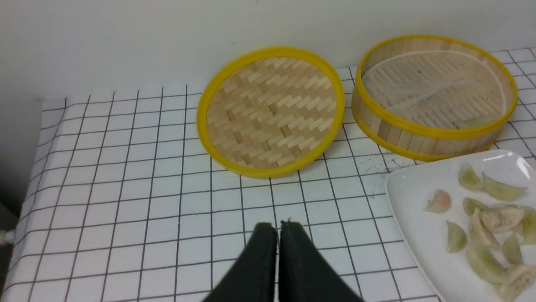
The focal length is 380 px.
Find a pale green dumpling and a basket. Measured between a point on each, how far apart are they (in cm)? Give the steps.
Pale green dumpling: pixel (473, 122), depth ≈ 61.0 cm
Basket: pixel (402, 126), depth ≈ 58.2 cm
Offset in the image plane ≈ 12.4 cm
Depth offset = 61.0 − 58.2 = 2.8 cm
Total distance = √(offset in the image plane² + depth offset²) = √(12.4² + 2.8²) = 12.7 cm
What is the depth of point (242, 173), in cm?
60.4
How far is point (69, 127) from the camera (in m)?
0.701
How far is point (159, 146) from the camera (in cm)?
66.2
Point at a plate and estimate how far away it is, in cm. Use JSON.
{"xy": [418, 235], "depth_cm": 52.4}
